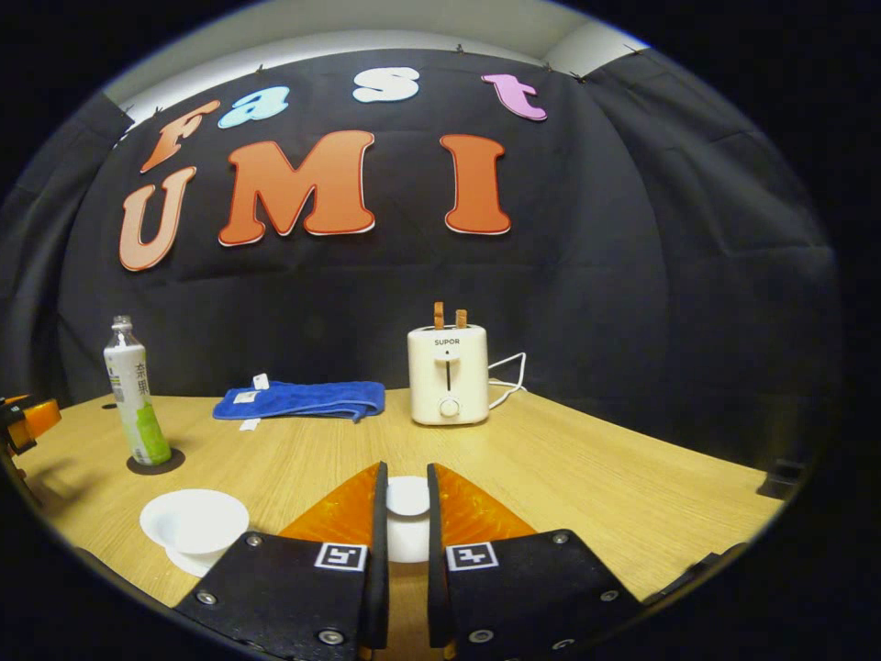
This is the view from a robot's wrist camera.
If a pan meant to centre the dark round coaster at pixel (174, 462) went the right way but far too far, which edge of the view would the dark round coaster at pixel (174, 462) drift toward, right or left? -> Right.
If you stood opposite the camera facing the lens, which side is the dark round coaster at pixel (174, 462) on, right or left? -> Right.
